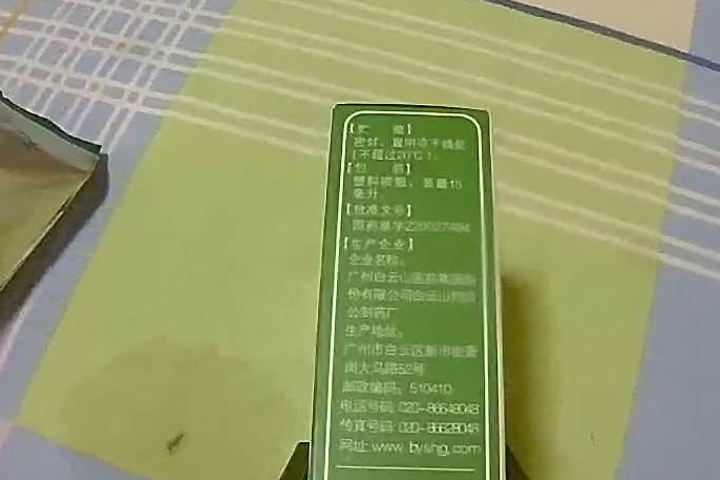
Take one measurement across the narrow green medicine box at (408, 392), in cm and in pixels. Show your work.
Physical span ≈ 2.7 cm
Edges: (314, 392), (503, 392)
Apparent span = 503 - 314 = 189 px
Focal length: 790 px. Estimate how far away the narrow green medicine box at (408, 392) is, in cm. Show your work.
Depth = focal length · physical span / apparent span = 790 · 2.7 / 189 = 11.3 cm
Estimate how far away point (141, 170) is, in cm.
21.4
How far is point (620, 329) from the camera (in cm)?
20.2
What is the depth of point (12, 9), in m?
0.238
